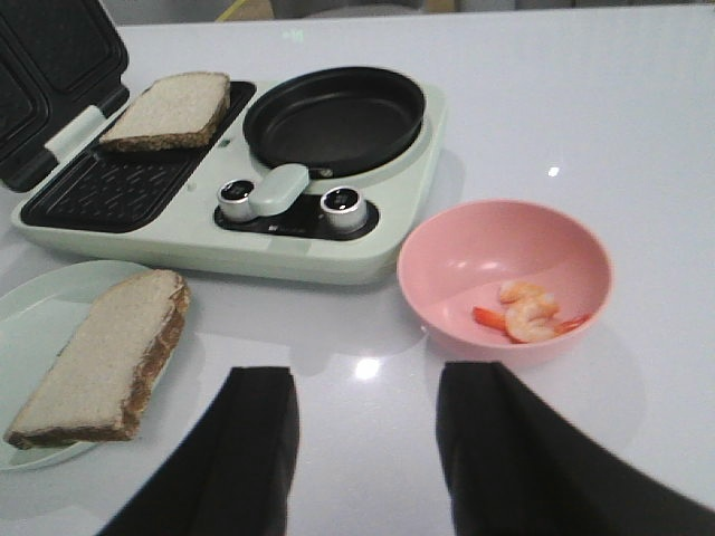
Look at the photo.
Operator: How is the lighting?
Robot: The scene is brightly lit, with glare spots reflecting off the white table.
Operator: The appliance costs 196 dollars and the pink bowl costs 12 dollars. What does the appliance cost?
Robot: 196 dollars
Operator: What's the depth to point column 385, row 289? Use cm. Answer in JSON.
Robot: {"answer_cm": 43.1}
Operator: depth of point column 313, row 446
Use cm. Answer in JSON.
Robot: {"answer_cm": 34.6}
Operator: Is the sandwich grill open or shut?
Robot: Open
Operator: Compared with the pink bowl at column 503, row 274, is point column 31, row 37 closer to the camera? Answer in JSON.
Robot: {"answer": false}
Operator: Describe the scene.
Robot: A pale green cooking appliance with a round black pan and a sandwich grill sits on a white table. One slice of bread rests on the grill and another on a pale green plate, while a pink bowl to the right holds shrimp. Dark gripper fingers reach in from the bottom edge.
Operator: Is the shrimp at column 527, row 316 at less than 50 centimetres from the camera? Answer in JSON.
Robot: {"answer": true}
